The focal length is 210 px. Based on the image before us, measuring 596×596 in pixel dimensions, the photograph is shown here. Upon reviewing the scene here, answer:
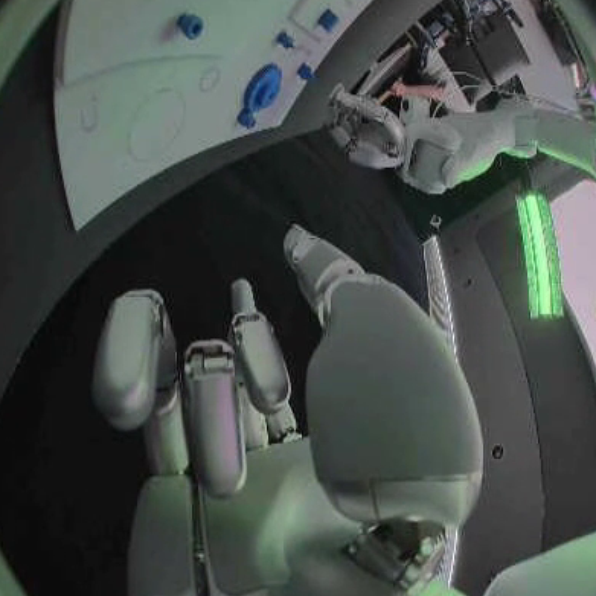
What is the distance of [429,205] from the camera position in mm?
2516

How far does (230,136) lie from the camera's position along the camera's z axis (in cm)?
26.6

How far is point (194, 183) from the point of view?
0.937 feet

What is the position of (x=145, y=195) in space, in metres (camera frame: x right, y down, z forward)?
(-0.184, -0.103, 0.201)

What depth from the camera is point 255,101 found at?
0.740ft

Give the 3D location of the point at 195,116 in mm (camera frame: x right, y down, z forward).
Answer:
(-108, -157, 176)

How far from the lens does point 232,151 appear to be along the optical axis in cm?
33.1

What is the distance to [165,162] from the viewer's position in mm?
184

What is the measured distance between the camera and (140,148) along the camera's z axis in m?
0.14

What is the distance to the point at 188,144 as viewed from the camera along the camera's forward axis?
0.20 m

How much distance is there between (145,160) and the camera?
15.5 cm
